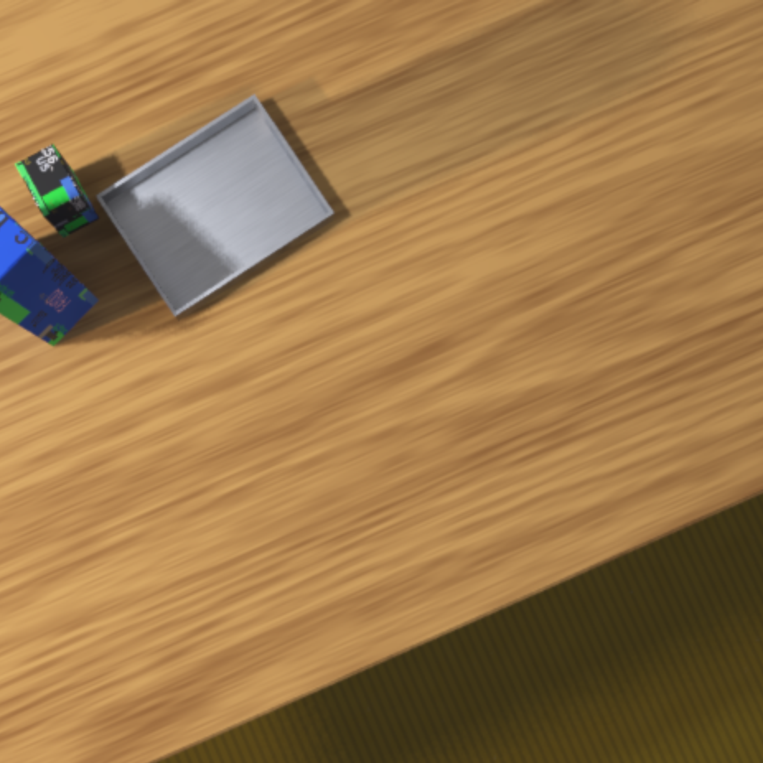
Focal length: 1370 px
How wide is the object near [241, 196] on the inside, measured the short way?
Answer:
7.3 cm
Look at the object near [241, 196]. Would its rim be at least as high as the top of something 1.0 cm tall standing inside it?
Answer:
yes
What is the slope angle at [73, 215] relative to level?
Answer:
90°
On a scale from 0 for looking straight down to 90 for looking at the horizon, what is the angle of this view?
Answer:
6°
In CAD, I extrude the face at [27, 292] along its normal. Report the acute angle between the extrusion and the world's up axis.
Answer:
90°
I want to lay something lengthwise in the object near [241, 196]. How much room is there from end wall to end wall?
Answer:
9.7 cm
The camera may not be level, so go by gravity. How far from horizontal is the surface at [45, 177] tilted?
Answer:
0°
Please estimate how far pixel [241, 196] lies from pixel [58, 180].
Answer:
10.3 cm
